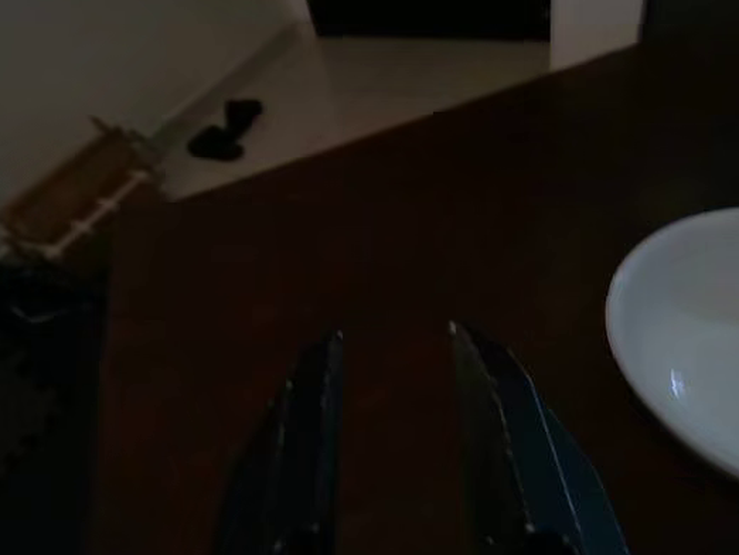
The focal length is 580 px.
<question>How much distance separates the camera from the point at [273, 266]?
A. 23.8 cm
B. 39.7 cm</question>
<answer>B. 39.7 cm</answer>
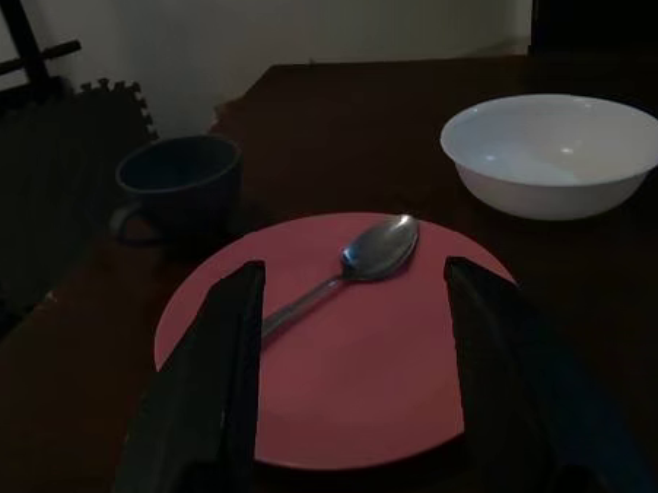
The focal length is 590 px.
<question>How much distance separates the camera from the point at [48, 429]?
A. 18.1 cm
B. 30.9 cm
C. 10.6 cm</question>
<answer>B. 30.9 cm</answer>
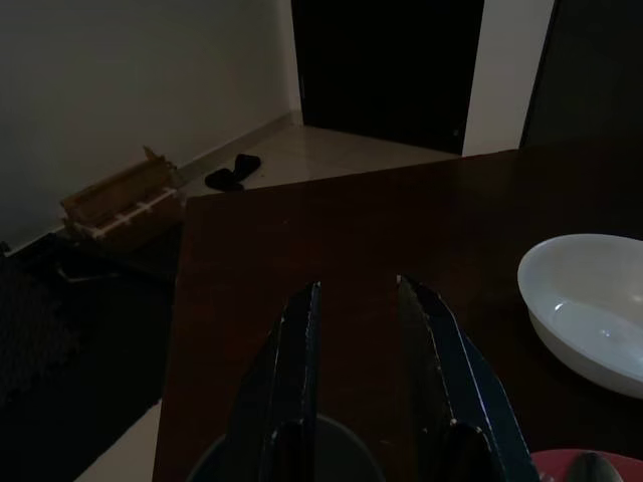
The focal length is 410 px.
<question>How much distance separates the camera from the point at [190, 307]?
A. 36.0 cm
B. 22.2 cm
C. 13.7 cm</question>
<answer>A. 36.0 cm</answer>
